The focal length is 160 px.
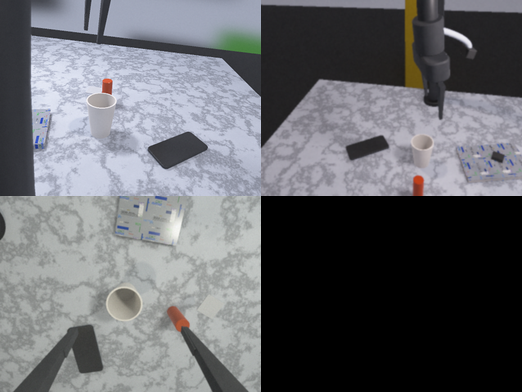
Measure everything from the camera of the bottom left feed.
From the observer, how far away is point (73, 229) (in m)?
0.37

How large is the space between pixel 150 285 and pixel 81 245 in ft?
0.64

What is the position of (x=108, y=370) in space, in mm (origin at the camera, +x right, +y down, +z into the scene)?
(-66, 230, 473)

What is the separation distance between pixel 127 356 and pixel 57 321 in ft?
0.72

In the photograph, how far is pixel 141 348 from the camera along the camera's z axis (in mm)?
452

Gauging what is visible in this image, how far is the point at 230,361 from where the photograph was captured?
462 mm

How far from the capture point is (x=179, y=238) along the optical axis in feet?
1.23

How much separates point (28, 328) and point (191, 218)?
507 mm

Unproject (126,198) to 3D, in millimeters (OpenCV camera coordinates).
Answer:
(-9, -204, 340)

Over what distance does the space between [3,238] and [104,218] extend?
24.5 cm

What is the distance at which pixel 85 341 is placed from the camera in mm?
438

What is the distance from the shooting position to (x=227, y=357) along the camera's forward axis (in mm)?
459

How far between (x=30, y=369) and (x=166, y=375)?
0.41 m

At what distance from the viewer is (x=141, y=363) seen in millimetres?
466

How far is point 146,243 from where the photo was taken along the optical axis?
37.9 centimetres

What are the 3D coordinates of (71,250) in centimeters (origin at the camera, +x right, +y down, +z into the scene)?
(-14.4, -10.4, 38.5)

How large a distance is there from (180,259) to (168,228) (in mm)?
81

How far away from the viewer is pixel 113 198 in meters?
0.35
